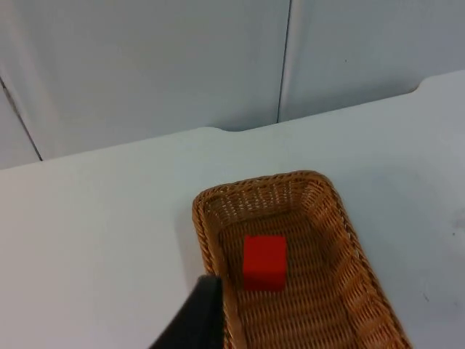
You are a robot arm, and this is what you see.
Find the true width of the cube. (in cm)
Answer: roughly 5.0 cm
